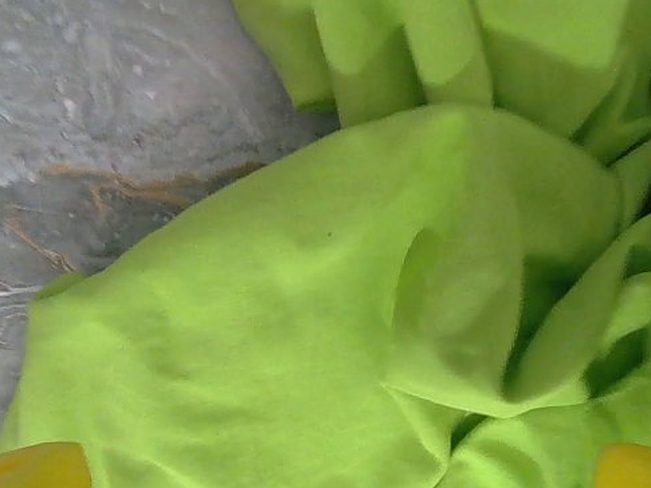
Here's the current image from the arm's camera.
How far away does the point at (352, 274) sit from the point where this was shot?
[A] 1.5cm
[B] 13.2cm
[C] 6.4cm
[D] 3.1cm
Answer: [B]
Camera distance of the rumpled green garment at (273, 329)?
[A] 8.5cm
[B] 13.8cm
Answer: [B]
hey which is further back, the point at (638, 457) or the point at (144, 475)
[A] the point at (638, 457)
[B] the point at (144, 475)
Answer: [B]
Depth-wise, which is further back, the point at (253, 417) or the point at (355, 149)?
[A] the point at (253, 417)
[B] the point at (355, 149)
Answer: [A]
